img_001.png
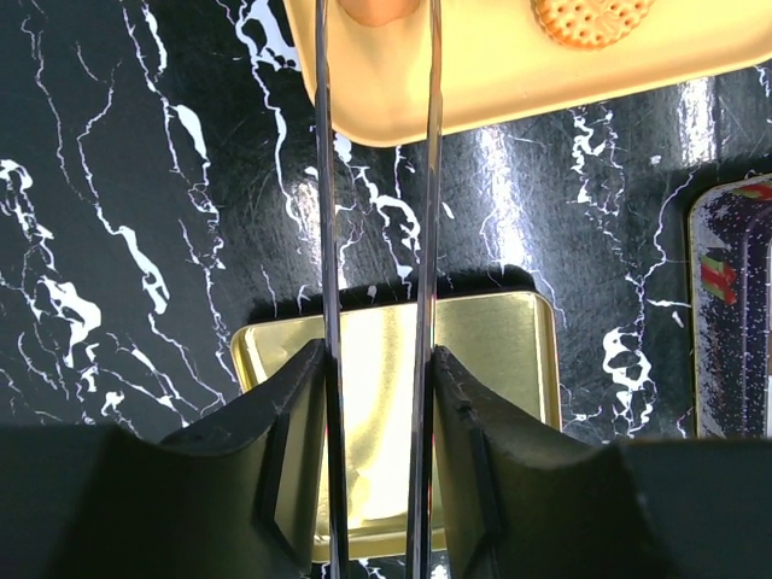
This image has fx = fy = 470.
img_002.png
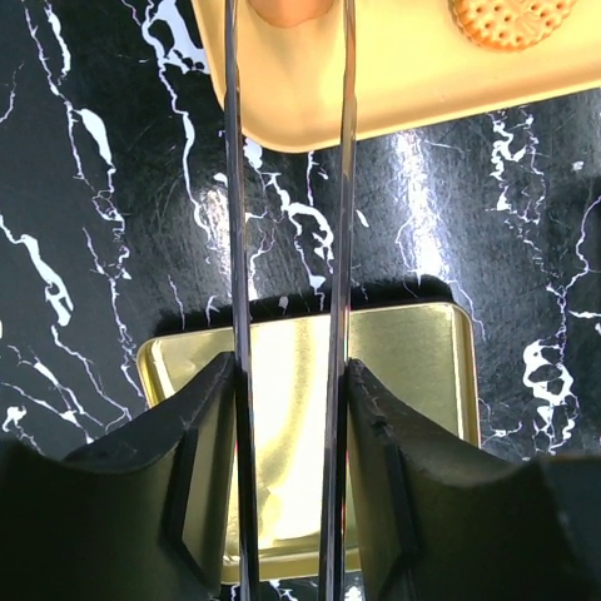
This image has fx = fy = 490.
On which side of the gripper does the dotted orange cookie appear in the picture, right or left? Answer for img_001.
right
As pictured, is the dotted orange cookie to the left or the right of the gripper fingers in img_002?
right
